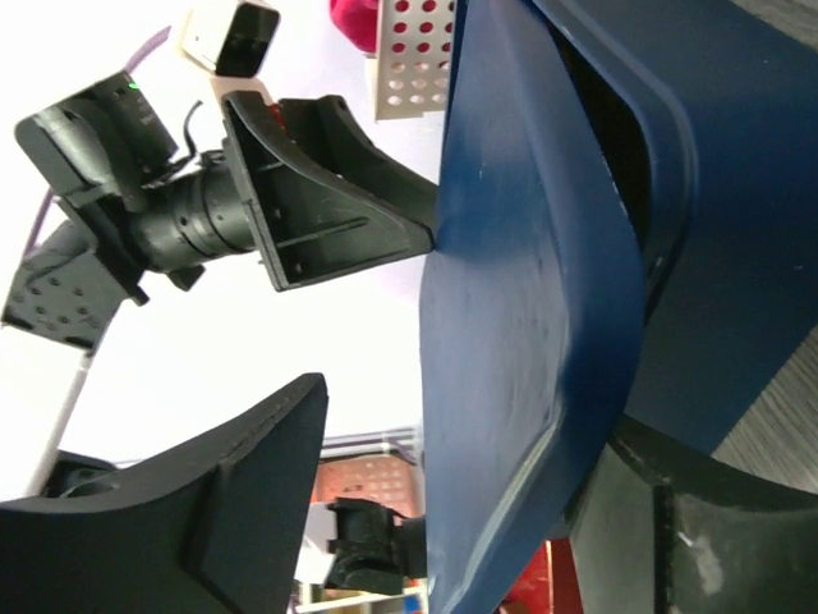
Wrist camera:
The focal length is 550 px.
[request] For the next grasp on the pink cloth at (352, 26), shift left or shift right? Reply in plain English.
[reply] Left, as far as I can tell.
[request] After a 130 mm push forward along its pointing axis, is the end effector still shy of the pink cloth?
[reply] yep
